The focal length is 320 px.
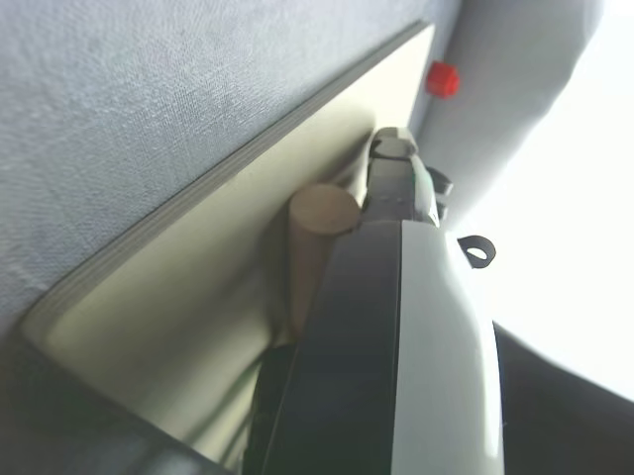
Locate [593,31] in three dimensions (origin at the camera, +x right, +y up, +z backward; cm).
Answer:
(17.4, 15.2, -21.7)

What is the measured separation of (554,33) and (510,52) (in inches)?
1.14

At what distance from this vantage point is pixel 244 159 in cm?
9.0

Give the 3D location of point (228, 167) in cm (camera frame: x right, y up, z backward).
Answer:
(-3.0, 2.3, -8.8)

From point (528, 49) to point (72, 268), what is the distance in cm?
28.1

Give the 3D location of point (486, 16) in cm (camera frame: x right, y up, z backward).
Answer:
(9.9, 15.8, -21.5)

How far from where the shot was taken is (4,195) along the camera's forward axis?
4.9 centimetres

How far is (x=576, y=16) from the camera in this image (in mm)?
211

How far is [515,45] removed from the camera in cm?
22.1

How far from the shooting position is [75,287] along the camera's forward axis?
0.064 meters

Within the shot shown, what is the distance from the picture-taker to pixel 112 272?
6.7 centimetres

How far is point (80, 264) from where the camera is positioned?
0.217 feet

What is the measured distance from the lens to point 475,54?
0.228m

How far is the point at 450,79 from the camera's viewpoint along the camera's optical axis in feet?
0.676
